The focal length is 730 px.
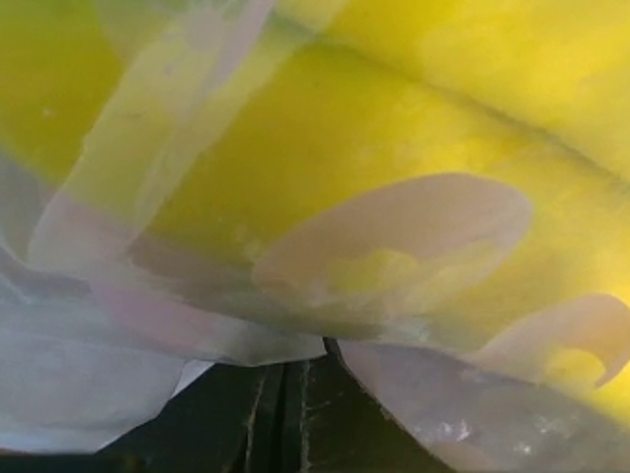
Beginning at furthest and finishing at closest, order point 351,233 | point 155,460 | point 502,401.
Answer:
point 502,401 > point 351,233 > point 155,460

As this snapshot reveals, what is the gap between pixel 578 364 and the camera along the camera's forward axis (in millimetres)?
107

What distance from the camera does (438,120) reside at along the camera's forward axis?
0.090 metres

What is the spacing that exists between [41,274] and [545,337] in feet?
0.247

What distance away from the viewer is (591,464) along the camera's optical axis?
12.2cm

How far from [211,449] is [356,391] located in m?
0.026

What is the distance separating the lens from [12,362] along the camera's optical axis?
127 mm

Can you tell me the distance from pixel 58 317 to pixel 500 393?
0.235ft

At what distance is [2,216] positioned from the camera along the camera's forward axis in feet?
0.340

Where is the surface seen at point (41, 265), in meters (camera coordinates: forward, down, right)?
(0.109, 0.004, -0.040)

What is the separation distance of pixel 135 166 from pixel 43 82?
0.59 inches

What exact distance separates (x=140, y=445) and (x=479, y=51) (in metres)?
0.059

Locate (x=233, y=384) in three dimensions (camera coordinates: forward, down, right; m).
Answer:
(0.101, 0.020, -0.011)

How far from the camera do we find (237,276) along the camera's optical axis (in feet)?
0.338

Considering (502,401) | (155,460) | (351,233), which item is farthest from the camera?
(502,401)

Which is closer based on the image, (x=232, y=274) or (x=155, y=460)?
(x=155, y=460)

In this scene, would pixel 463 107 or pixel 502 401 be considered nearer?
pixel 463 107

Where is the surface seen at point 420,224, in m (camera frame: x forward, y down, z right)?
(0.096, -0.002, 0.014)

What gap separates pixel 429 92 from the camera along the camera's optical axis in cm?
8.9

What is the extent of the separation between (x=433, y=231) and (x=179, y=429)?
40 millimetres

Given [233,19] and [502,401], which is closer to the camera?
[233,19]

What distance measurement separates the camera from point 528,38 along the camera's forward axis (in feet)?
0.274

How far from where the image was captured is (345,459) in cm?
7.8
